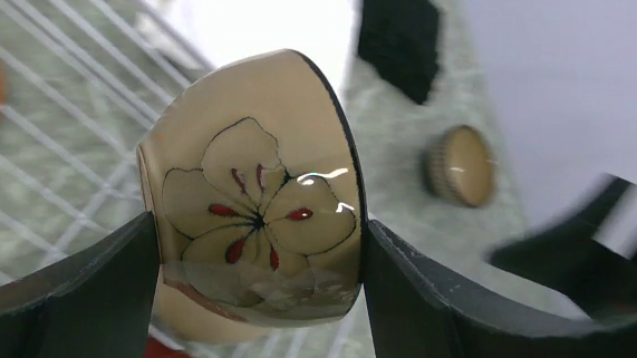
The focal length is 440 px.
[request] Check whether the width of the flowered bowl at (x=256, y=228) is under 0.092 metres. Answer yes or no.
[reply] Yes
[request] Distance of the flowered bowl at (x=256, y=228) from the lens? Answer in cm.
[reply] The flowered bowl at (x=256, y=228) sits about 13.0 centimetres away.
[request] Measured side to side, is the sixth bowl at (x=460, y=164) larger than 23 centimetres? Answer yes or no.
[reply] No
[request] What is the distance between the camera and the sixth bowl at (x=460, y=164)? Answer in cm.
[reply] That's 54.6 centimetres.
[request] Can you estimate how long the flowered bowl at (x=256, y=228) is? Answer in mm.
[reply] It's about 96 millimetres long.
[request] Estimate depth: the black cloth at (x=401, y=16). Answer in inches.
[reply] 22.6 inches.
